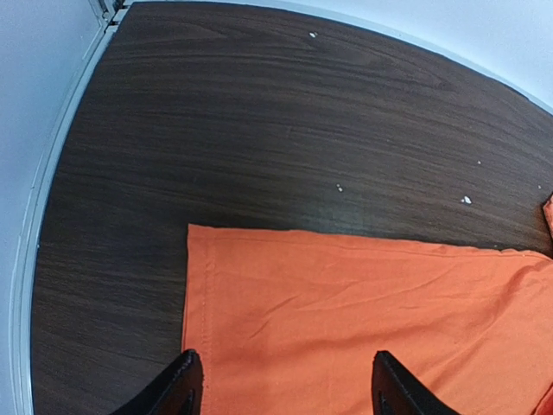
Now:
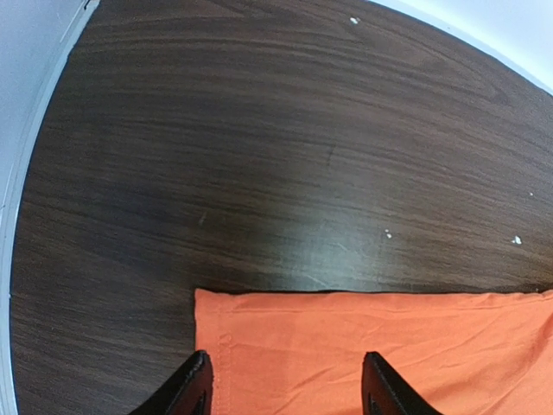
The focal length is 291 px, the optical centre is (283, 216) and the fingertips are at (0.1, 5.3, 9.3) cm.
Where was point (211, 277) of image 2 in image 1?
[201, 219]
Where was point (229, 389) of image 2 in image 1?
[212, 311]
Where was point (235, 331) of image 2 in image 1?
[217, 259]
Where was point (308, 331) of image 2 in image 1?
[276, 262]
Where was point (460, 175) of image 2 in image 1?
[403, 145]
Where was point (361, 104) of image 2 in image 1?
[316, 95]
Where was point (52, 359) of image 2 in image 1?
[68, 295]
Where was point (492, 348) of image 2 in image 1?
[453, 297]
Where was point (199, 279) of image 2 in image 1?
[192, 220]
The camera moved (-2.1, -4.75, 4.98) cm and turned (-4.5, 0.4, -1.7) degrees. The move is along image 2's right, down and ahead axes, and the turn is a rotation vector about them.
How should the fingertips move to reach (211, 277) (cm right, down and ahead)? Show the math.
Match in image 1: (201, 219)
Lens distortion: small
With the camera's turn undone = (201, 219) rotated by (4.5, -0.4, 1.7) degrees = (199, 194)
Disparity in y = 194 - 277 = -83 px
Pixels from centre = 194 - 216 = -22 px
Depth = (focal length * move down - pixels from centre * move ahead) / disparity = (291 * (-4.75) - (-22) * 4.98) / (-83) = (-1382.25 - (-109.56)) / (-83) = -1272.69 / (-83) = 15.3 cm
Right of the camera ≈ -4.0 cm
Down from the camera ≈ 3.3 cm
Offset = (right, down, depth) - fingertips = (-4.0, 3.3, 15.3) - (0.1, 5.3, 9.3) = (-4.1, -2.0, 6.0) cm
Between the fingers? no
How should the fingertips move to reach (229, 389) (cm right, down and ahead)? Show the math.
Match in image 1: (212, 311)
Lens distortion: too large to triangulate
Depth ≈ 14.2 cm
Right of the camera ≈ -3.1 cm
Down from the camera ≈ 9.7 cm
Offset = (right, down, depth) - fingertips = (-3.1, 9.7, 14.2) - (0.1, 5.3, 9.3) = (-3.2, 4.4, 4.9) cm
Between the fingers? no
